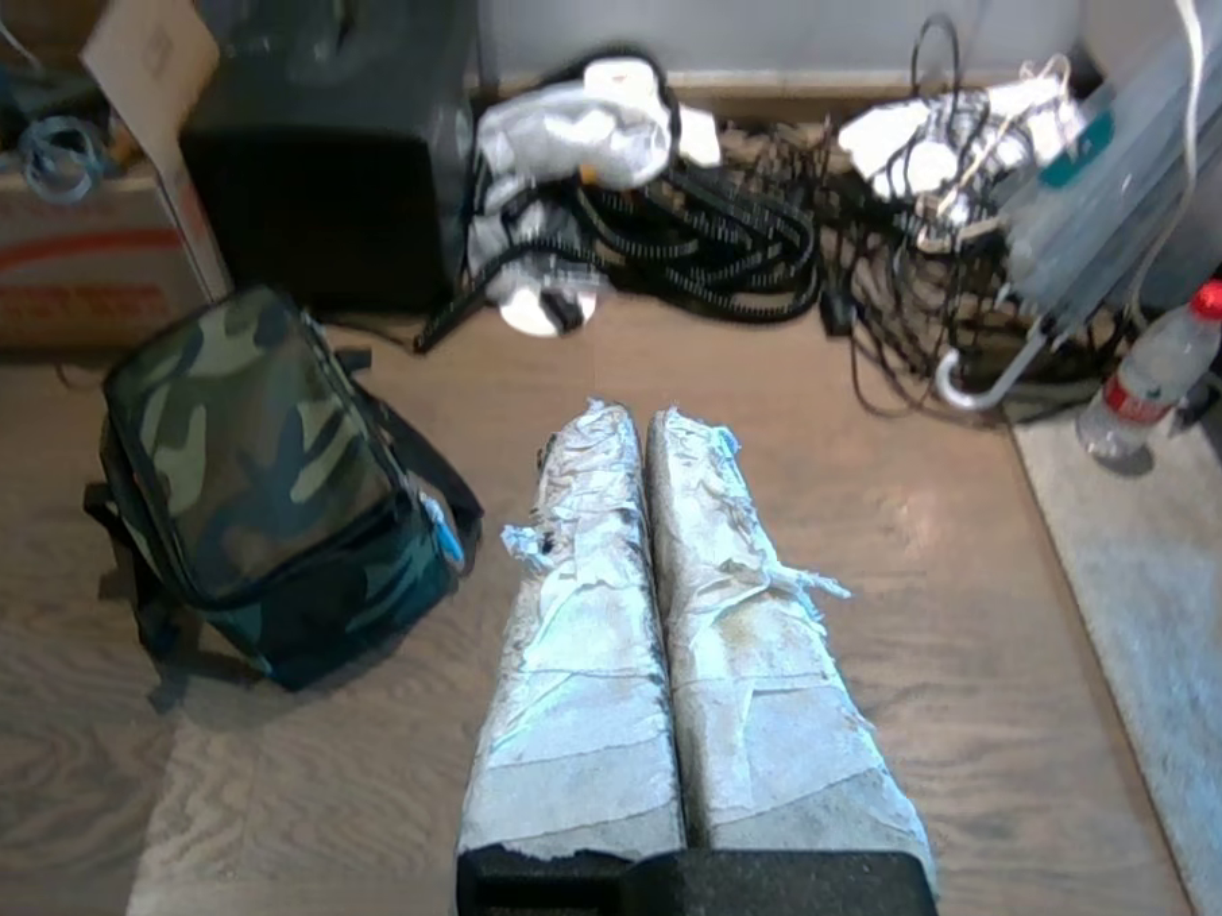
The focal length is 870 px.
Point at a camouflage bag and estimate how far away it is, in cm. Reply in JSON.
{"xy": [270, 486], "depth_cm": 70.1}
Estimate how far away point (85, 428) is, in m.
0.946
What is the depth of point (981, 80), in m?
1.198
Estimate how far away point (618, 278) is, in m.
1.057
